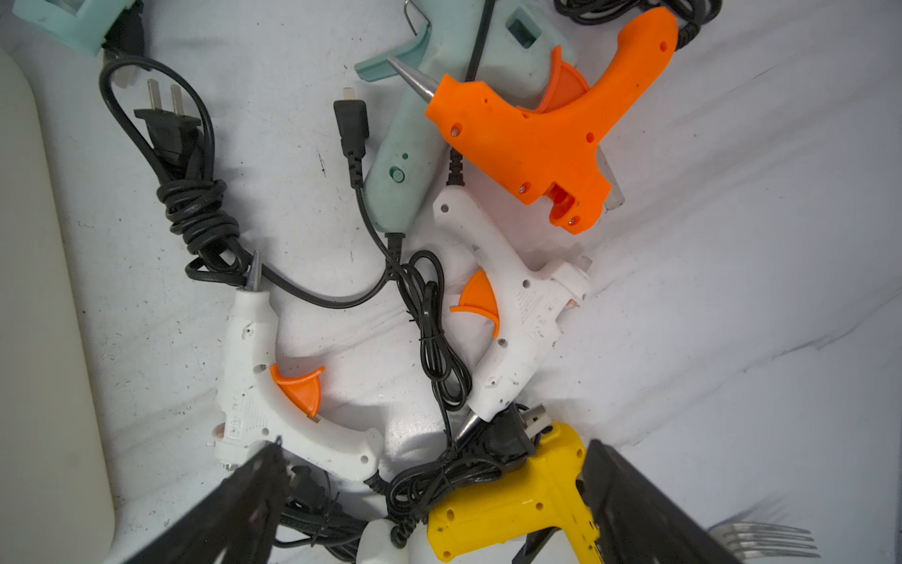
What planar nudge makes the fingers point straight at the orange gun located at <533, 149>?
A) left: 4.5 cm, down: 7.3 cm
B) right: 4.5 cm, down: 7.3 cm
C) right: 4.5 cm, up: 7.3 cm
D) left: 4.5 cm, up: 7.3 cm
-> C
what's the forward distance to the white glue gun located at <521, 298> from the fingertips along the approach axis
A) 18.5 cm
B) 10.2 cm
C) 33.5 cm
-> B
Could you tell me the side and height adjustment to line the gripper up with the blue-triggered glue gun located at <521, 40>?
A) left: 4.2 cm, down: 12.0 cm
B) left: 4.2 cm, up: 12.0 cm
C) right: 4.2 cm, down: 12.0 cm
D) right: 4.2 cm, up: 12.0 cm
-> D
How far should the hand move laterally to line up with the white glue gun located at <521, 298>?
A) right: 4.7 cm
B) left: 4.7 cm
-> A
